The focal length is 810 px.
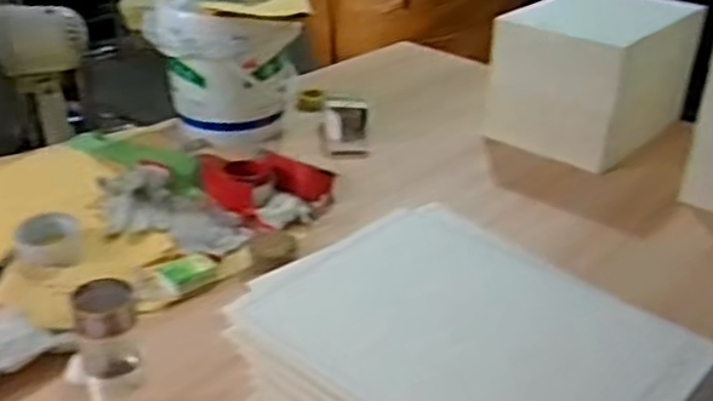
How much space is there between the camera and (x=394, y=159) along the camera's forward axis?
4.871ft

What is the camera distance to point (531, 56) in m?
1.358

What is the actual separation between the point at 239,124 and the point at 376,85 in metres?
0.376

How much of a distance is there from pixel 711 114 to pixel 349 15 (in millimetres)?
1364

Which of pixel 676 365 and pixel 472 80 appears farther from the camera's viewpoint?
pixel 472 80

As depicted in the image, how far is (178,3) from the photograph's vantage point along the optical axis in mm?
1463

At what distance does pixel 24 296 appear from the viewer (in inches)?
43.08

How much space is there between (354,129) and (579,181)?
42.4 cm

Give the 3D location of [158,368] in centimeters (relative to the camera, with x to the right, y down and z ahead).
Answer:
(-21.2, 18.0, 87.0)

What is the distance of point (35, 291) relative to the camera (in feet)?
3.596

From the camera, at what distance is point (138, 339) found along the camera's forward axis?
87.0 centimetres

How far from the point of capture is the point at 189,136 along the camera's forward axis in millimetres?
1522

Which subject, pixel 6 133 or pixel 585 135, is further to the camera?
pixel 6 133

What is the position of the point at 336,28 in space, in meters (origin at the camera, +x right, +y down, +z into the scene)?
(-0.059, -0.508, 2.427)

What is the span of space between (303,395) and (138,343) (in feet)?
0.763

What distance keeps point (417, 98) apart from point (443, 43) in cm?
72.0

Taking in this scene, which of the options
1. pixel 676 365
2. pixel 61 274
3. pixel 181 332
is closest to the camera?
pixel 676 365

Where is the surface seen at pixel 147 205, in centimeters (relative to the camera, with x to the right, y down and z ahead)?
(-32.0, 0.8, 125.5)

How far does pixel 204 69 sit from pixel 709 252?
0.852m

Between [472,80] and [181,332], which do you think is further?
[472,80]

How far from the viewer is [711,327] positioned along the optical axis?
3.989 feet

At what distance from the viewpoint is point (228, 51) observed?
1354 mm

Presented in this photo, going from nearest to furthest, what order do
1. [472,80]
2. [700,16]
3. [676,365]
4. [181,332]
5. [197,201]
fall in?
1. [676,365]
2. [181,332]
3. [197,201]
4. [700,16]
5. [472,80]
